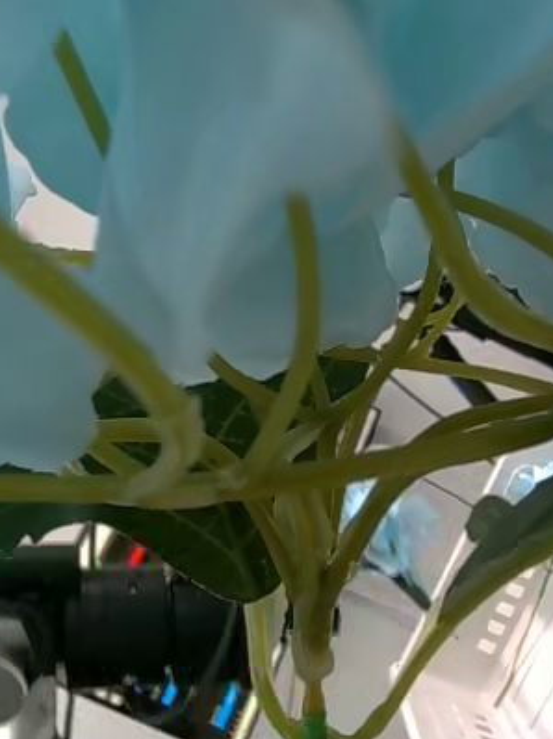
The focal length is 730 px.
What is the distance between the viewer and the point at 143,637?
1.568ft

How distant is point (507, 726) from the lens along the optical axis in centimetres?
73.1

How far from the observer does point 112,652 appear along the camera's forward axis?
1.547 feet

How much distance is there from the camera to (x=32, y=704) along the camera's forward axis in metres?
0.461

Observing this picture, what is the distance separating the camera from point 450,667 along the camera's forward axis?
82.7 centimetres

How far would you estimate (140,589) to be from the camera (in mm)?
493

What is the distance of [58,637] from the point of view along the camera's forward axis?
46.9cm
